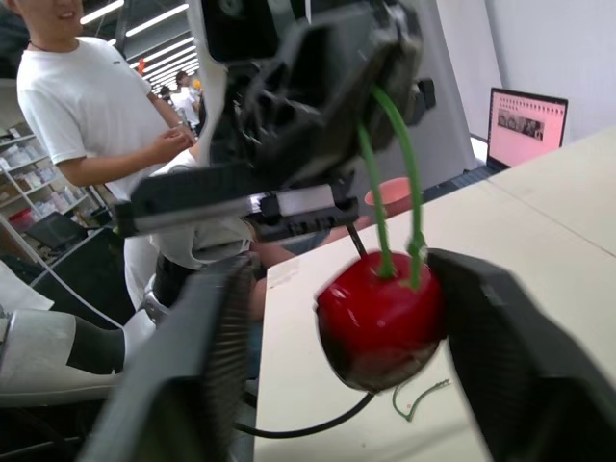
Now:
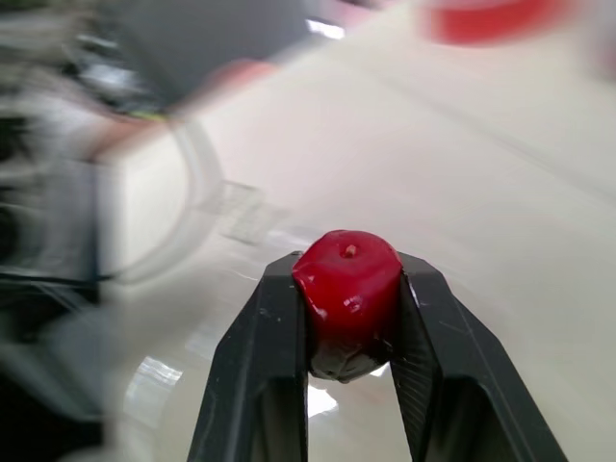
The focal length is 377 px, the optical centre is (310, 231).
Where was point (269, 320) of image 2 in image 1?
on the gripper
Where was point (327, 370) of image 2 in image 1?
on the gripper
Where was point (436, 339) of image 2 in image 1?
on the gripper
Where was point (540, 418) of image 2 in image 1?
on the gripper
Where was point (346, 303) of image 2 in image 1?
moved
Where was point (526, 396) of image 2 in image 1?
on the gripper
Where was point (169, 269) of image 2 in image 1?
[309, 415]
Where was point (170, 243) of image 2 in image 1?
[312, 380]
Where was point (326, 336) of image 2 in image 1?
on the gripper
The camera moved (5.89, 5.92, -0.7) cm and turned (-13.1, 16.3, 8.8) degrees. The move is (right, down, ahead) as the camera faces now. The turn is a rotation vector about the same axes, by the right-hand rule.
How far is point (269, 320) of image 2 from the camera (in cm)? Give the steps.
Match in image 1: it moves with the camera, so can't triangulate
Depth by eye ≈ 6.4 cm
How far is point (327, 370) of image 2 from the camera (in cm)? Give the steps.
Match in image 1: it moves with the camera, so can't triangulate
Depth by eye ≈ 7.8 cm
